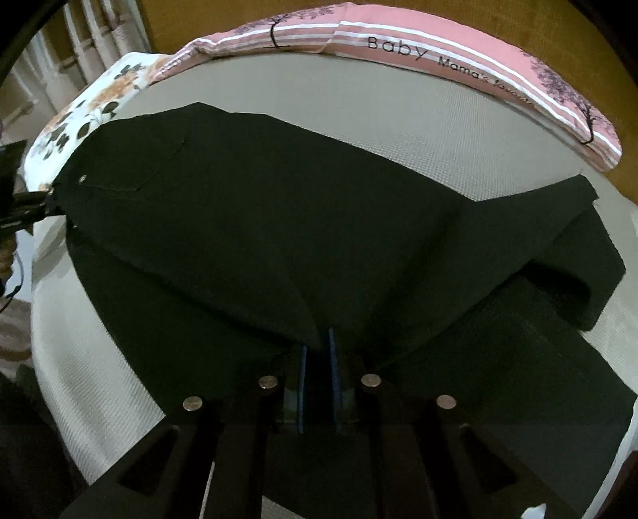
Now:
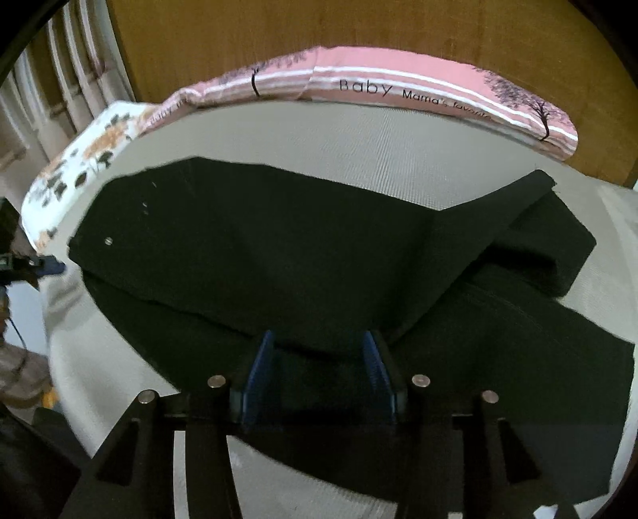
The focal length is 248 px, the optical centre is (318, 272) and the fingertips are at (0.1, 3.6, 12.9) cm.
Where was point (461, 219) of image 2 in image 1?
[500, 217]
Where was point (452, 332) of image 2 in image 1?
[462, 356]
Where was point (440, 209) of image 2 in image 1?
[476, 200]
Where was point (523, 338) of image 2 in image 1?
[536, 373]
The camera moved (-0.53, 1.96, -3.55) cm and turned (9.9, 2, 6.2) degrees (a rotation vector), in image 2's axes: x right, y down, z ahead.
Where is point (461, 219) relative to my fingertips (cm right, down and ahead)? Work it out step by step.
Match in image 1: (500, 217)
Lens distortion: too large to triangulate
Estimated depth ~ 17.9 cm
Right of the camera ~ 12.0 cm
Down from the camera ~ -4.4 cm
From the fingertips = (right, down, depth) - fingertips = (12.0, -4.4, 17.9) - (0.1, 3.6, 12.9) = (11.9, -8.0, 5.0) cm
Is that point where the fingertips would close? no
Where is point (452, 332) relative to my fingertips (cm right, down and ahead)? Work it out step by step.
Match in image 1: (462, 356)
Lens distortion: large, but it has little effect on this depth
Without the rotation = (462, 356) rotated by (-9.9, -2, -6.2) degrees = (471, 388)
Disparity in y = 388 - 332 = 56 px
Pixels from centre = 388 - 272 = 116 px
Depth = (focal length * move down - pixels from centre * move ahead) / disparity = (248 * 1.96 - 116 * (-3.55)) / 56 = (486.08 - (-411.8)) / 56 = 897.88 / 56 = 16.0 cm
Right of the camera ~ 9.9 cm
Down from the camera ~ 4.4 cm
From the fingertips = (right, down, depth) - fingertips = (9.9, 4.4, 16.0) - (0.1, 3.6, 12.9) = (9.8, 0.8, 3.1) cm
Is that point where the fingertips would close? no
